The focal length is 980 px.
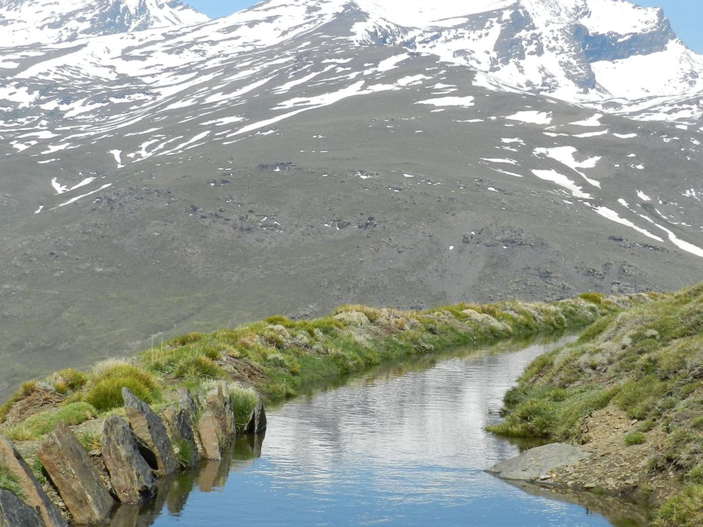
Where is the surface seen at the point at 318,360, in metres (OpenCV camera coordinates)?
(-1.44, 4.21, 42.25)

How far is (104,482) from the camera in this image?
19745mm

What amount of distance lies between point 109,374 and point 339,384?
512 inches

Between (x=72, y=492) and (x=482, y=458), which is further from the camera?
(x=482, y=458)

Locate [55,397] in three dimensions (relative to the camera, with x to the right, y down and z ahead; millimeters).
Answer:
(-8307, 3776, 27487)

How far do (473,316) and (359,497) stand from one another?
4158cm

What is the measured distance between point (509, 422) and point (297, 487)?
860cm

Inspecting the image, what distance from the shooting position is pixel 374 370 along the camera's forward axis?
43414mm

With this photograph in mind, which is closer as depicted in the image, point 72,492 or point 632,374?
point 72,492

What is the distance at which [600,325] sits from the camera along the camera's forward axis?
122 ft

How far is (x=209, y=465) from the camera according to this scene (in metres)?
23.5

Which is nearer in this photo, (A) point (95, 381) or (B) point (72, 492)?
(B) point (72, 492)

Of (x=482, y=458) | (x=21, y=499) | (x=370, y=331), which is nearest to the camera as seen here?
(x=21, y=499)

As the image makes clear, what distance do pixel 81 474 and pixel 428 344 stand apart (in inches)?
1348

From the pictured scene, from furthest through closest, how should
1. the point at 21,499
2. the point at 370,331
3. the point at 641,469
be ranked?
the point at 370,331 → the point at 641,469 → the point at 21,499

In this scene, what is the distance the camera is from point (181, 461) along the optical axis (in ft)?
75.6

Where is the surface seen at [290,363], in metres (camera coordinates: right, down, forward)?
(-2.48, 4.07, 39.49)

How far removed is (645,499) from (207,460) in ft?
34.9

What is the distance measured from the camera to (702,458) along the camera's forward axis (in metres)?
18.7

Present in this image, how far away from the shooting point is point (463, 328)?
5774 centimetres

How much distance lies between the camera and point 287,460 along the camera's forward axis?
78.8 ft

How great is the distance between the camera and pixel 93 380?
27.7 metres

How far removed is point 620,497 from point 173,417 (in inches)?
433
